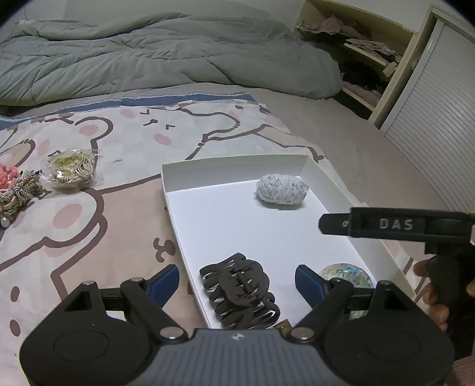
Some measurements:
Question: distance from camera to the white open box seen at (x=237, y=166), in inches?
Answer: 13.5 in.

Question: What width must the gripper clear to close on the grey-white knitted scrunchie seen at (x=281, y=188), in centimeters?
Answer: 4.7 cm.

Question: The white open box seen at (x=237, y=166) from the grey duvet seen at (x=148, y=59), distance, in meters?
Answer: 0.554 m.

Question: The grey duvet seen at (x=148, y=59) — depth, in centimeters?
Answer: 54.2 cm.

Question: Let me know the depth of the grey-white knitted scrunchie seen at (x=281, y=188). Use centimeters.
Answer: 32.1 cm.

